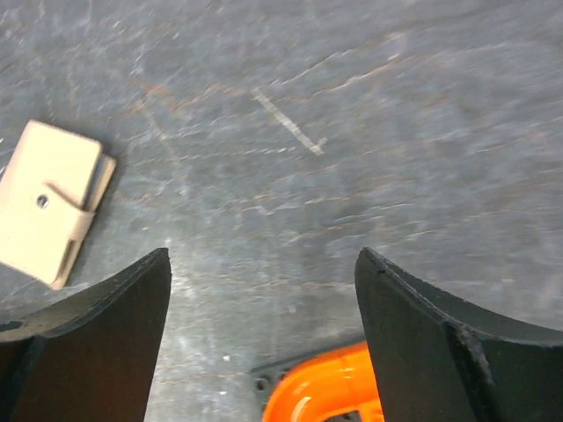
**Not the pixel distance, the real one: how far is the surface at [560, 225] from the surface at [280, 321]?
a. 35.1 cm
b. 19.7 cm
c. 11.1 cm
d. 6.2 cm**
b

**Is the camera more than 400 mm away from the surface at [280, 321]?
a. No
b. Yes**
a

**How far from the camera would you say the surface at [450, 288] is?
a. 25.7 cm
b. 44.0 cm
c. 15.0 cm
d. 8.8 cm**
a

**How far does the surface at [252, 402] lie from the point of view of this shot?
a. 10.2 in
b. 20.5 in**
a

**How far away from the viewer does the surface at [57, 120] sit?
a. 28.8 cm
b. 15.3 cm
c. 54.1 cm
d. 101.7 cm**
a

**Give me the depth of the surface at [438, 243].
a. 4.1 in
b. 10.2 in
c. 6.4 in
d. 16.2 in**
b

